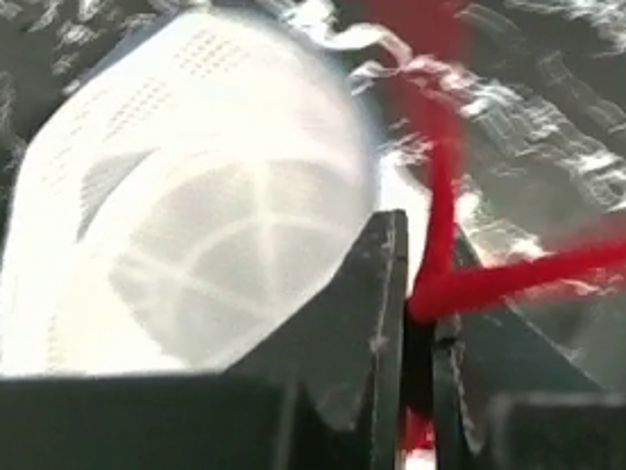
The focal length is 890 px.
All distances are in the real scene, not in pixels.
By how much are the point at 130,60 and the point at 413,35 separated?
21.0cm

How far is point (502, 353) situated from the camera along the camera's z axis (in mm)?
92

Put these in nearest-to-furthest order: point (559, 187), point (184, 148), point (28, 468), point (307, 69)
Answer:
point (28, 468), point (307, 69), point (184, 148), point (559, 187)

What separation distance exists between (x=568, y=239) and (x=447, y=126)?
82mm

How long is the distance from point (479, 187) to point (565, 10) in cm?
13.2

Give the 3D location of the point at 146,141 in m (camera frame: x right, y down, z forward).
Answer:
(-0.062, -0.036, 0.345)

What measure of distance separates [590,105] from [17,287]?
0.296 metres

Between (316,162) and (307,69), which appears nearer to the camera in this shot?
(307,69)

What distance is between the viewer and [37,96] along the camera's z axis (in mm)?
416

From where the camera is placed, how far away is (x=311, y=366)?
8.9 cm

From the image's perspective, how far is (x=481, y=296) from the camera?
111mm

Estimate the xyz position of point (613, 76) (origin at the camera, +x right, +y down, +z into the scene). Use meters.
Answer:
(0.166, -0.087, 0.467)

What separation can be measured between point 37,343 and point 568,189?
254 millimetres

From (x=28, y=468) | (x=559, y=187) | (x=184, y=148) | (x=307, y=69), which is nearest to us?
(x=28, y=468)

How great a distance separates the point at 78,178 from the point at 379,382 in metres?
0.245

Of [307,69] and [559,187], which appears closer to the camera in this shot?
[307,69]

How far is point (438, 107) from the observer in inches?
17.42

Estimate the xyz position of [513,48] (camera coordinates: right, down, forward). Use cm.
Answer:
(10.9, -10.1, 46.4)

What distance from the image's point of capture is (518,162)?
43.6cm

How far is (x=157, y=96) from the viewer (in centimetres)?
30.8

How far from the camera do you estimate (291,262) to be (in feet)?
1.295

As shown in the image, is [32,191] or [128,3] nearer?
[32,191]

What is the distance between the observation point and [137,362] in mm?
336
